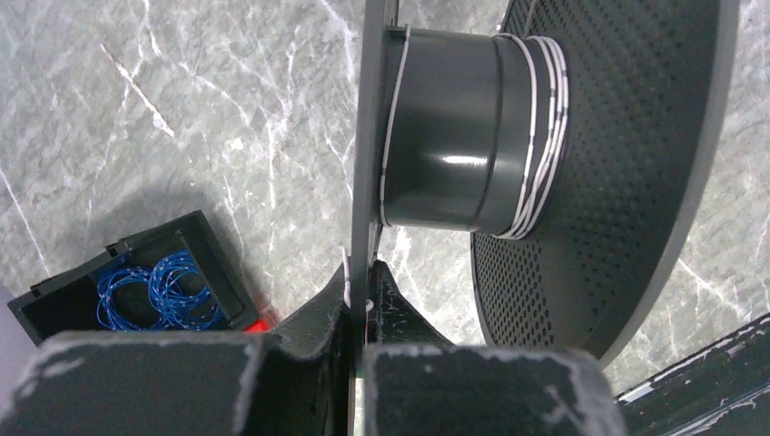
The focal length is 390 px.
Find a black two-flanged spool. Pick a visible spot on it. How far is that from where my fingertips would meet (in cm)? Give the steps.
Where the fingertips would meet: at (367, 266), depth ≈ 14.9 cm
Black two-flanged spool: at (567, 282), depth ≈ 12.8 cm
Ahead = object depth - fingertip depth = 12.8 - 14.9 = -2.1 cm
Right of the fingertips ≈ 6.7 cm
Down from the fingertips ≈ 0.3 cm
Distance = √(ahead² + right² + down²) = √((-2.1)² + 6.7² + 0.3²) = 7.0 cm
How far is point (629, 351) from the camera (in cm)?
38.6
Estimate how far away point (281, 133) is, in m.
0.37
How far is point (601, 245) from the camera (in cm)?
11.3
